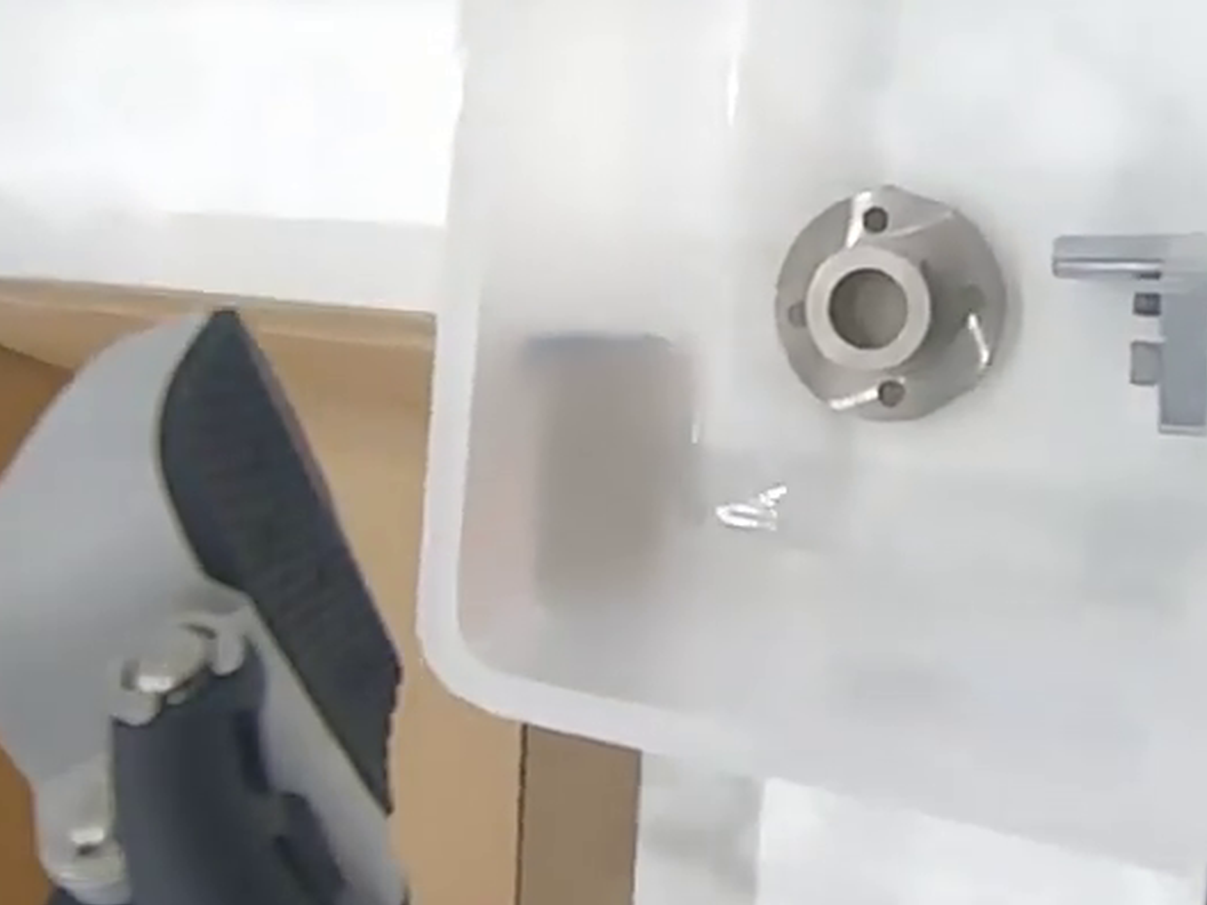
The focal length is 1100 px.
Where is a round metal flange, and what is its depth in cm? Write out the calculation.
Pixel: (890, 293)
Opposite edges: (891, 188), (891, 419)
Span in the image = 419 − 188 = 231 px
Real span ≈ 5.4 cm
Depth = focal length × real span / span in the image = 1100 × 5.4 / 231 = 25.7 cm
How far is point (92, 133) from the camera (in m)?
0.35
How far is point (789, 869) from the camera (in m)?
0.28
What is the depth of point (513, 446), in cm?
22.2
